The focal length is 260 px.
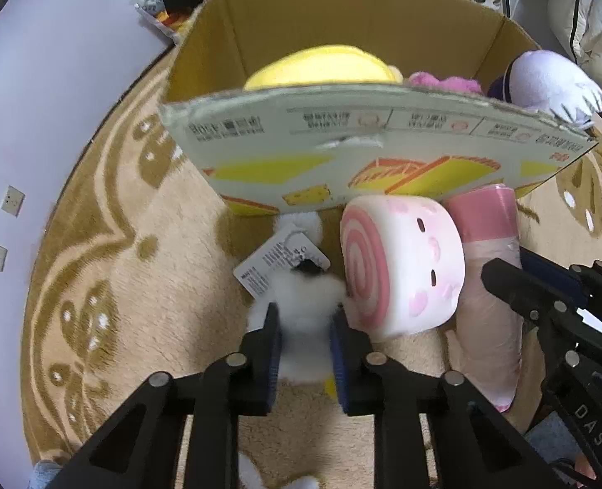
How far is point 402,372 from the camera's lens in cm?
7.0

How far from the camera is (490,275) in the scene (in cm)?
10.3

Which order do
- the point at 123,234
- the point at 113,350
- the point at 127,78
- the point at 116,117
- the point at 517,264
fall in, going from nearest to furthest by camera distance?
1. the point at 517,264
2. the point at 113,350
3. the point at 123,234
4. the point at 116,117
5. the point at 127,78

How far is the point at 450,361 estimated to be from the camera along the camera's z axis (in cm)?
13.7

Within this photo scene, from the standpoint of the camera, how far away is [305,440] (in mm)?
130

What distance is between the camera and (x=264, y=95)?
0.067 meters

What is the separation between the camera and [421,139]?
0.302ft

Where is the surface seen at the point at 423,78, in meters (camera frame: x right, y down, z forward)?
(0.105, -0.144, 0.169)

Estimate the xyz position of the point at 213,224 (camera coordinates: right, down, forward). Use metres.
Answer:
(-0.061, -0.014, 0.173)

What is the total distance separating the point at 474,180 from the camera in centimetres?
13.1

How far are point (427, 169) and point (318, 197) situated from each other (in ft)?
0.212

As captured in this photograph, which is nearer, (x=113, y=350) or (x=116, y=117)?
(x=113, y=350)

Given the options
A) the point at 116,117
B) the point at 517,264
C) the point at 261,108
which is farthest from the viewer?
the point at 116,117

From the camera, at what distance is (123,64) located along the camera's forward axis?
26.40 inches

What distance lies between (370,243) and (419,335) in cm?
8.0

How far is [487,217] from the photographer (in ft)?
0.358

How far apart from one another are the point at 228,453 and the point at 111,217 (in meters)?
0.232

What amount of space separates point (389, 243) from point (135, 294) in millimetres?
172

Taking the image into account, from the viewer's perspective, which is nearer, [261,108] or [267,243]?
[261,108]

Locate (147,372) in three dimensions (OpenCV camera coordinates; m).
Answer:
(-0.111, 0.092, 0.143)

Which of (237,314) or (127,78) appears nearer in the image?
(237,314)

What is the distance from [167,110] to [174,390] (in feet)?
0.298

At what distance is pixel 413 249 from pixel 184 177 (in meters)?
0.176
